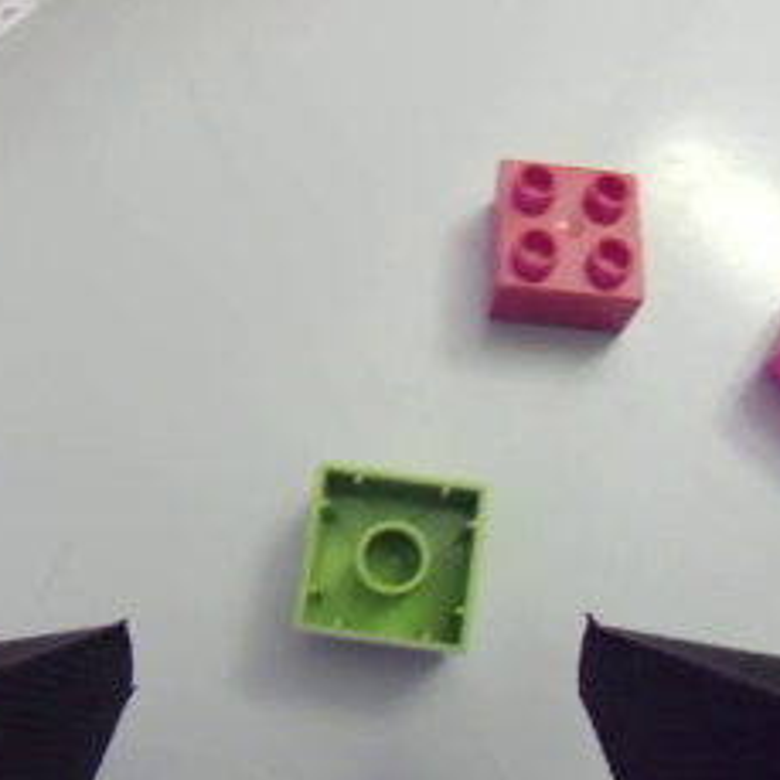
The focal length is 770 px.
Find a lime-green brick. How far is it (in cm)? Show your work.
Location: (396, 522)
Endpoints: (307, 545), (475, 570)
Size in the image = sqrt((475 - 307)^2 + (570 - 545)^2) = 170 px
Real size ≈ 3.2 cm
Depth = focal length * real size / size in the image = 770 * 3.2 / 170 = 14.5 cm
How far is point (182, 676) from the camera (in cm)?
15.7
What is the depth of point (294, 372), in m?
0.17
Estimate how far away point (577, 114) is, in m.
0.18
